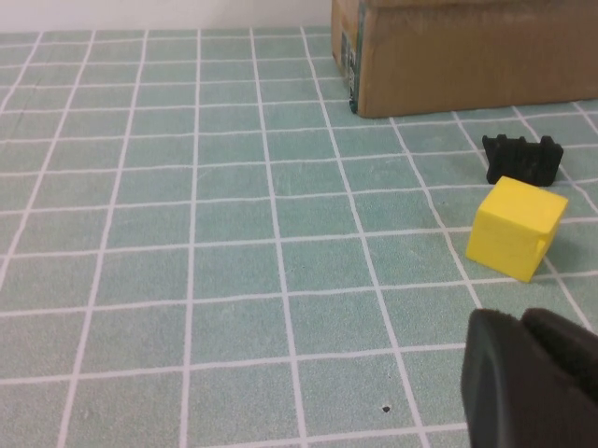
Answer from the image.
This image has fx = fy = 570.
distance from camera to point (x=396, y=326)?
29.1 centimeters
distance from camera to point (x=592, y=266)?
32.3 centimeters
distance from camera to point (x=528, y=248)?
29.8 centimeters
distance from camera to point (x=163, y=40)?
54.5 centimeters
